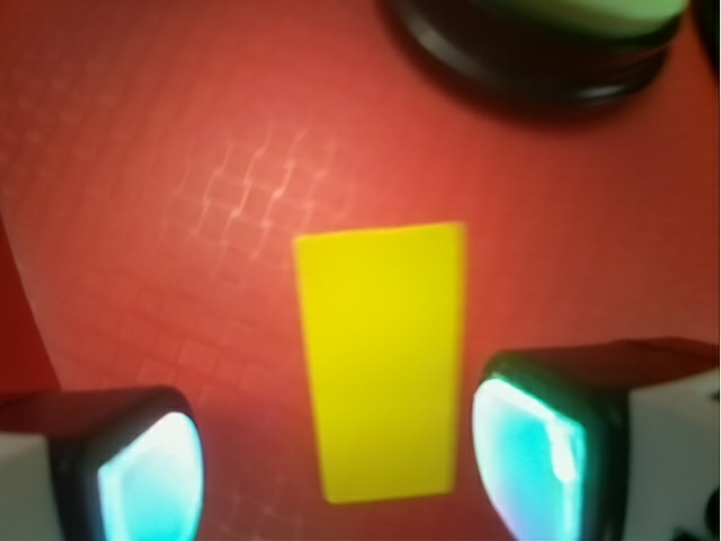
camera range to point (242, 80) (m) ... 0.099
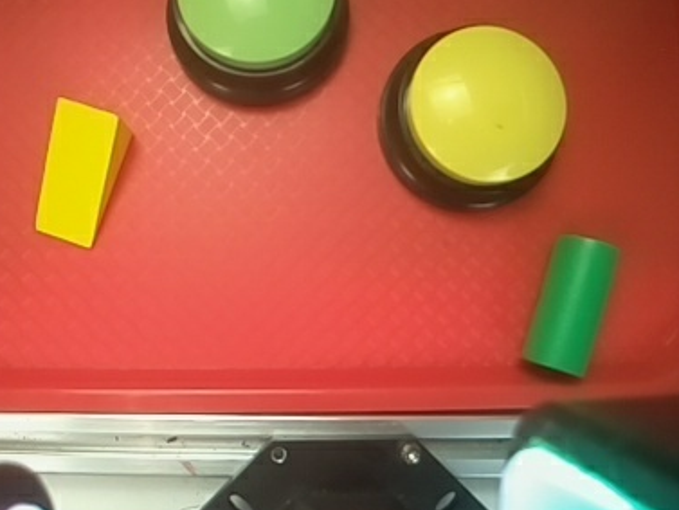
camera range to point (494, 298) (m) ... 0.299
